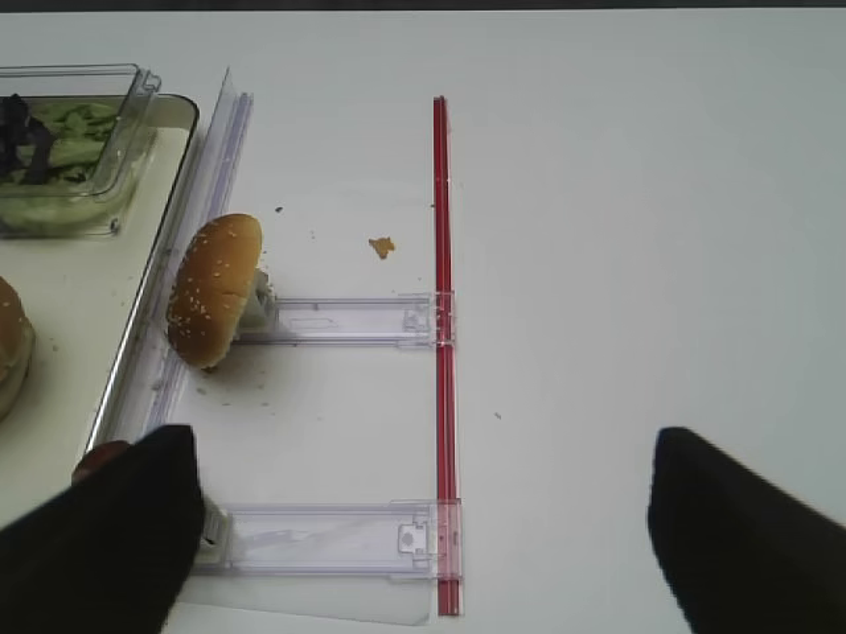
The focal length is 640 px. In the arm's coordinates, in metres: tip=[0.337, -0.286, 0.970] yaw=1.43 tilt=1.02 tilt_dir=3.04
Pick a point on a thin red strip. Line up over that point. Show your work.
Thin red strip: at (447, 481)
Spot straight below the gripper: below the image
Offset right in the image: about 0.001 m
Offset up in the image: about 0.082 m
Image right, in the arm's axes = (cos(yaw), sin(yaw)) = (cos(1.43), sin(1.43)) = (0.140, 0.990)
Image up, in the arm's axes = (-sin(yaw), cos(yaw)) = (-0.990, 0.140)
Move = offset right * image right + offset up * image up = 0.001 * (0.140, 0.990) + 0.082 * (-0.990, 0.140) = (-0.081, 0.012) m
Goal = tip + move = (0.337, -0.286) + (-0.081, 0.012) = (0.256, -0.274) m
Length of the move = sqrt((-0.081)^2 + 0.012^2) = 0.082 m
Lined up before moving (within 0.02 m)? 0.082 >= 0.02, so no
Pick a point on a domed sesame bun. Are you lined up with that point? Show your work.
Domed sesame bun: at (213, 287)
Spot straight below the gripper: below the image
Offset right in the image: about -0.114 m
Offset up in the image: about 0.153 m
Image right, in the arm's axes = (cos(yaw), sin(yaw)) = (cos(1.43), sin(1.43)) = (0.140, 0.990)
Image up, in the arm's axes = (-sin(yaw), cos(yaw)) = (-0.990, 0.140)
Move = offset right * image right + offset up * image up = -0.114 * (0.140, 0.990) + 0.153 * (-0.990, 0.140) = (-0.167, -0.091) m
Goal = tip + move = (0.337, -0.286) + (-0.167, -0.091) = (0.170, -0.377) m
Length of the move = sqrt((-0.167)^2 + (-0.091)^2) = 0.190 m
Lined up (within 0.02 m)? 0.190 >= 0.02, so no
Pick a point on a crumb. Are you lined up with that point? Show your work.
Crumb: at (384, 245)
Spot straight below the gripper: below the image
Offset right in the image: about -0.039 m
Offset up in the image: about 0.250 m
Image right, in the arm's axes = (cos(yaw), sin(yaw)) = (cos(1.43), sin(1.43)) = (0.140, 0.990)
Image up, in the arm's axes = (-sin(yaw), cos(yaw)) = (-0.990, 0.140)
Move = offset right * image right + offset up * image up = -0.039 * (0.140, 0.990) + 0.250 * (-0.990, 0.140) = (-0.253, -0.004) m
Goal = tip + move = (0.337, -0.286) + (-0.253, -0.004) = (0.084, -0.290) m
Length of the move = sqrt((-0.253)^2 + (-0.004)^2) = 0.253 m
Lined up (within 0.02 m)? 0.253 >= 0.02, so no
